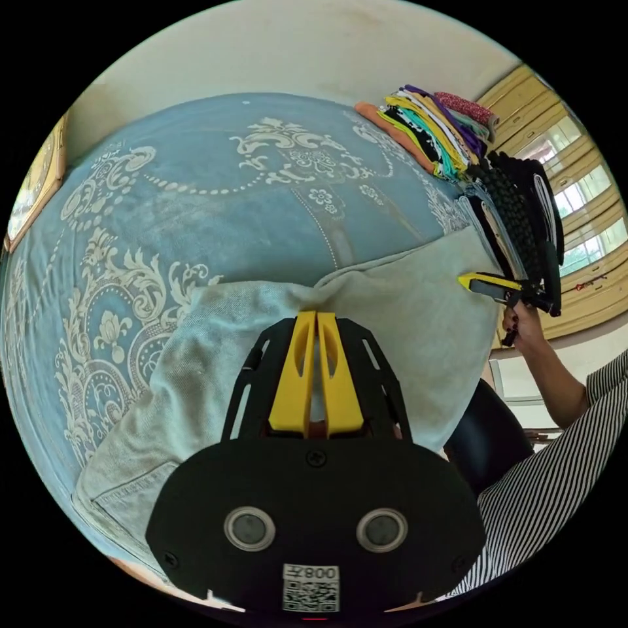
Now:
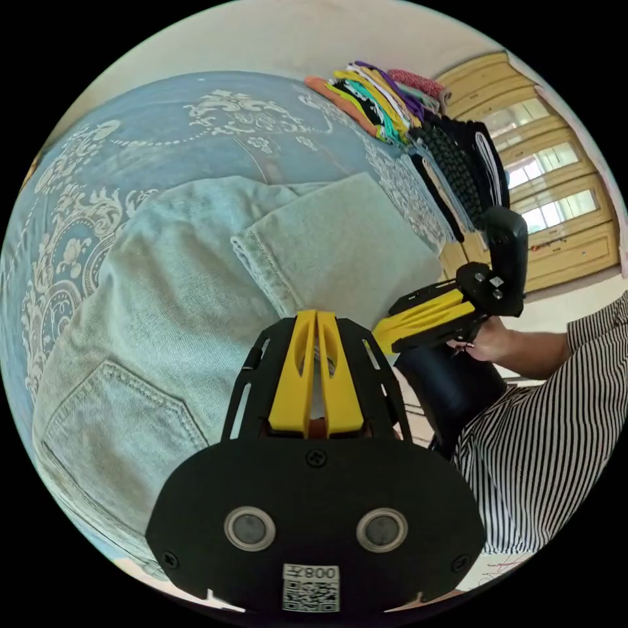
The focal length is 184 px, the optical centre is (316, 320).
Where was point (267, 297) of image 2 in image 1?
hidden
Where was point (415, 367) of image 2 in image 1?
[455, 442]
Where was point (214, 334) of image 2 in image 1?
hidden
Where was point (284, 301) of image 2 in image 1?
hidden
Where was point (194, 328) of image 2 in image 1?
hidden
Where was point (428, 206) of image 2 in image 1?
[486, 255]
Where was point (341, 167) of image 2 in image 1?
[409, 225]
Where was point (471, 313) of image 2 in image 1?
moved
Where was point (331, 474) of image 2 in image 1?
on the gripper
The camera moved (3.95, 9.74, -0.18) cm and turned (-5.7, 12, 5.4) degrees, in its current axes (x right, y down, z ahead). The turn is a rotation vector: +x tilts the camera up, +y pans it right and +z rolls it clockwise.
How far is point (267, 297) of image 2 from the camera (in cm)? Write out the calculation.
In image 1: hidden, so can't triangulate
Estimated depth ≈ 15.7 cm
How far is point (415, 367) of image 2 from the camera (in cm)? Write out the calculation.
In image 1: (455, 442)
Lens distortion: too large to triangulate
Estimated depth ≈ 33.9 cm
